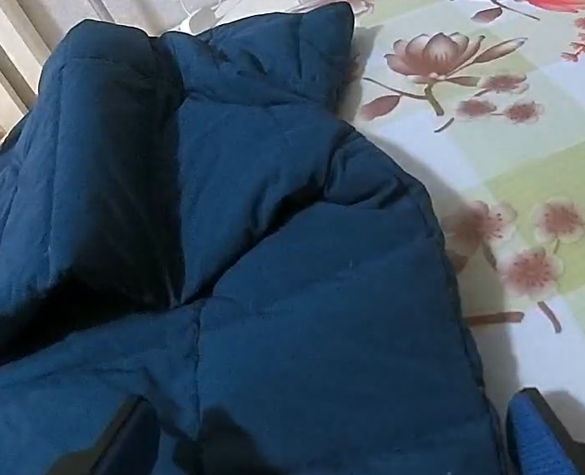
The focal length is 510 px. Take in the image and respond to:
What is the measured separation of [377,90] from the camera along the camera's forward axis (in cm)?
24.6

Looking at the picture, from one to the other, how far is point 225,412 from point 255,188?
2.77 inches

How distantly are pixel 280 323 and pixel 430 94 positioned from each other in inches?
5.70

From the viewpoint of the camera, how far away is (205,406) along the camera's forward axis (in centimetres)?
12.6

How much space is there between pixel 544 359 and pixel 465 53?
0.572 feet

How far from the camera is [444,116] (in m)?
0.212

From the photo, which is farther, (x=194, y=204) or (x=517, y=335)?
(x=194, y=204)

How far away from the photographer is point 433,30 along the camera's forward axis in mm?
270

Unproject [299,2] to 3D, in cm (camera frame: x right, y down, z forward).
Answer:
(0.7, -40.8, 82.7)

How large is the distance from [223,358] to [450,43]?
0.208 meters

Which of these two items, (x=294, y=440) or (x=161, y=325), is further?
(x=161, y=325)

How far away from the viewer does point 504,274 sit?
0.148 m

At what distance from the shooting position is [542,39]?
227 millimetres

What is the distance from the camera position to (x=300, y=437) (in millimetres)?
110

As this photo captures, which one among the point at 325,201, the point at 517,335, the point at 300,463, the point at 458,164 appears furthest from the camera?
the point at 458,164

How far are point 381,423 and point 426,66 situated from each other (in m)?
0.196

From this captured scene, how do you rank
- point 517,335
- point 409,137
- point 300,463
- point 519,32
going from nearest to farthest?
1. point 300,463
2. point 517,335
3. point 409,137
4. point 519,32

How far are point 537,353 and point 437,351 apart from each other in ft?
0.116

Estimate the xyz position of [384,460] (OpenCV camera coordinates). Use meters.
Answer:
(0.019, 0.047, 0.100)

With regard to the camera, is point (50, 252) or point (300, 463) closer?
point (300, 463)

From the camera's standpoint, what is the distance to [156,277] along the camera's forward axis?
0.162m

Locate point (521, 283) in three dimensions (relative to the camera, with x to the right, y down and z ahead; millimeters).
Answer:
(68, 13, 143)

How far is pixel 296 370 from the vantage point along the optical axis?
123mm
